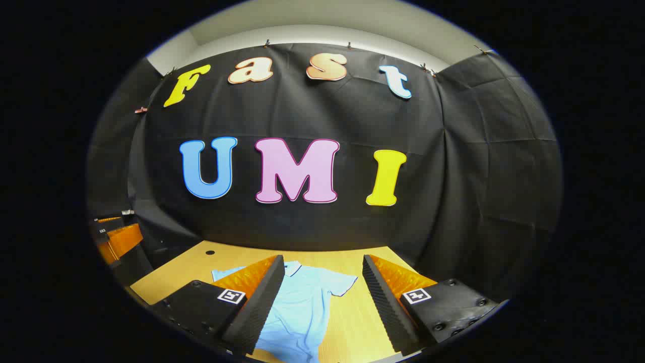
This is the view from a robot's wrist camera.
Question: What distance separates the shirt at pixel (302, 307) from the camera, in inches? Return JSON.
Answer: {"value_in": 13.9}

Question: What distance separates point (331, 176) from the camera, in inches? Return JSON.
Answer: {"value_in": 27.7}

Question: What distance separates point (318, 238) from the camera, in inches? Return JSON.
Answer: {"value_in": 30.7}

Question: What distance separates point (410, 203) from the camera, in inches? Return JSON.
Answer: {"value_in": 31.0}

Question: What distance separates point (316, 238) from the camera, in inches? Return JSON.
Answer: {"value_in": 30.6}

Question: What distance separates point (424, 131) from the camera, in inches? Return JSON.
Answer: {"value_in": 28.6}

